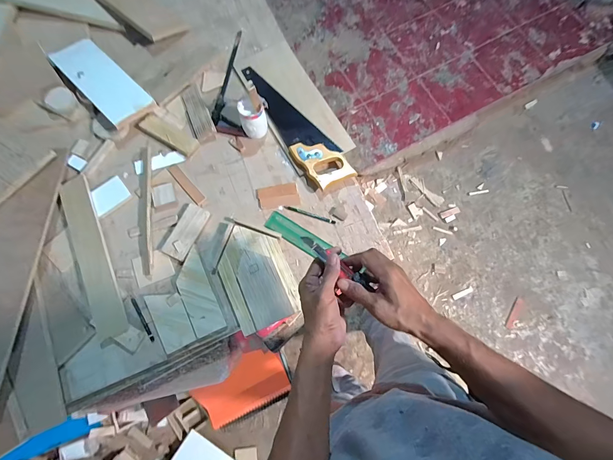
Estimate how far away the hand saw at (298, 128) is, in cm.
75.7
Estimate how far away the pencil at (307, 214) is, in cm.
71.4
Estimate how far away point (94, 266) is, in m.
0.66
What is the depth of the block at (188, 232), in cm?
68.8
